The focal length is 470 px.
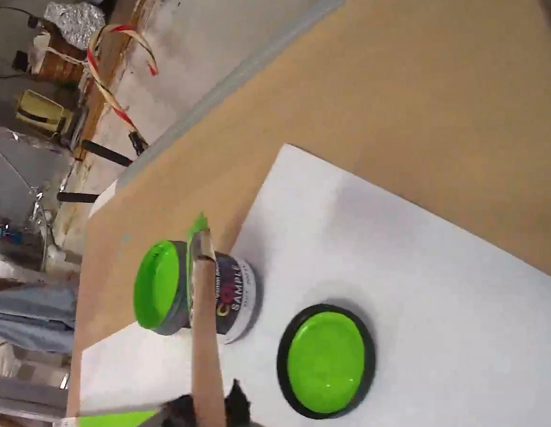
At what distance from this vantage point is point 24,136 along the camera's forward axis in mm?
1546

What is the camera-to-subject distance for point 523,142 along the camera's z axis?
247 mm

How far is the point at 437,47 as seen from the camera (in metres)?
0.31

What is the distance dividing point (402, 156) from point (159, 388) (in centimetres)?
30.7

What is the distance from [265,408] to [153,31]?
1.42 metres

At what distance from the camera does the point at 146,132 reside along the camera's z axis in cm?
158.1

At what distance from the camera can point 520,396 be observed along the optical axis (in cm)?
20.6

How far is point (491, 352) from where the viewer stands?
8.79 inches

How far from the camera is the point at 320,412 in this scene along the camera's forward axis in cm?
27.8

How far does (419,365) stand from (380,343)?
2.8 cm

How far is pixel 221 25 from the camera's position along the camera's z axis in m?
1.59

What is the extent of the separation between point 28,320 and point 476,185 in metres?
1.38

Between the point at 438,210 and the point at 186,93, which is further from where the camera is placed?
the point at 186,93

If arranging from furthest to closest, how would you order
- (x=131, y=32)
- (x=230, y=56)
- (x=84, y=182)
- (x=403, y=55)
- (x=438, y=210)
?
(x=230, y=56) → (x=84, y=182) → (x=131, y=32) → (x=403, y=55) → (x=438, y=210)

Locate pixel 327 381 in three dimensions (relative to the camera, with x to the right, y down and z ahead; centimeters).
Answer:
(3.5, 10.3, 28.4)

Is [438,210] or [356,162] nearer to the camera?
[438,210]

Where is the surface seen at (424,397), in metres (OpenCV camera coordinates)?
(0.081, 0.095, 0.240)

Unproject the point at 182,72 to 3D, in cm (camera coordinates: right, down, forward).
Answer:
(-30.3, -48.0, 157.8)

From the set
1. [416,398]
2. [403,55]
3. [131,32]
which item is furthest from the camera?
[131,32]

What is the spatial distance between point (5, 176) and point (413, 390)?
5.522 feet

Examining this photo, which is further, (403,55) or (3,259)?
(3,259)

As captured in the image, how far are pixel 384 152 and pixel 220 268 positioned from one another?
13.7cm

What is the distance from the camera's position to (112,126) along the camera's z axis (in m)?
1.50
